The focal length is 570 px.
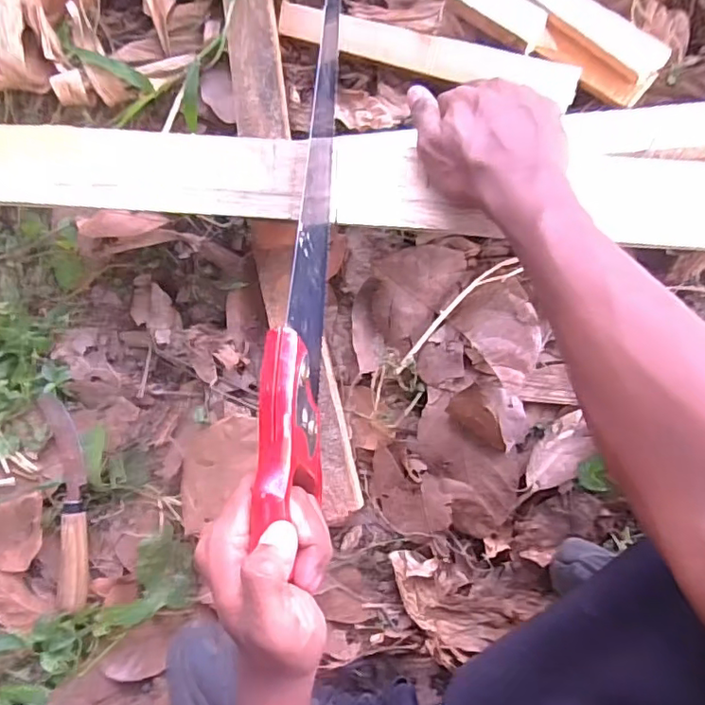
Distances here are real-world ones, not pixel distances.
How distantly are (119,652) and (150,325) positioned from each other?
28.4 cm

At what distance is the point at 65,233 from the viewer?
0.51 metres

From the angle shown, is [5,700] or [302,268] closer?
[302,268]

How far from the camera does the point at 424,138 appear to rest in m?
0.40

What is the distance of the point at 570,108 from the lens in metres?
0.46

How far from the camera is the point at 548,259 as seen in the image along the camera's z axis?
315 millimetres

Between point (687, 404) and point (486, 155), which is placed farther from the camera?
point (486, 155)

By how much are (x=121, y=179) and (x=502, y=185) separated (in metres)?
0.28

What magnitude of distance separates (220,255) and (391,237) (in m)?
0.15

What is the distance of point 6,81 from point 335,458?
0.41 metres

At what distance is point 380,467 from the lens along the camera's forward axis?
1.506 feet

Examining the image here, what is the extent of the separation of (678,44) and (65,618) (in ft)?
2.20

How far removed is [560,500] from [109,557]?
0.39 meters

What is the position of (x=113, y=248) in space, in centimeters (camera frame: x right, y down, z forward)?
(-20.6, -8.9, 49.0)

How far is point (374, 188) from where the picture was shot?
1.371 feet

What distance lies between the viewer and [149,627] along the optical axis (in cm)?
49.1

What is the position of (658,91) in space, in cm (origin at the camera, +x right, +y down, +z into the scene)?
(23.0, -19.7, 44.5)

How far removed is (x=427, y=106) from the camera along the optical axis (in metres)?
0.41

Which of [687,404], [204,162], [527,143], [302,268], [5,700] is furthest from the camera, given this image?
[5,700]

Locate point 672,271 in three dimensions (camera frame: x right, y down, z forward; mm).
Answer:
(232, -59, 424)

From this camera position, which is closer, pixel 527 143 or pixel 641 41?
pixel 527 143

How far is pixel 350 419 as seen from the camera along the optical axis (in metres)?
0.48

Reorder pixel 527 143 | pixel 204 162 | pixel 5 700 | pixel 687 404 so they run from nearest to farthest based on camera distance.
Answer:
pixel 687 404
pixel 527 143
pixel 204 162
pixel 5 700
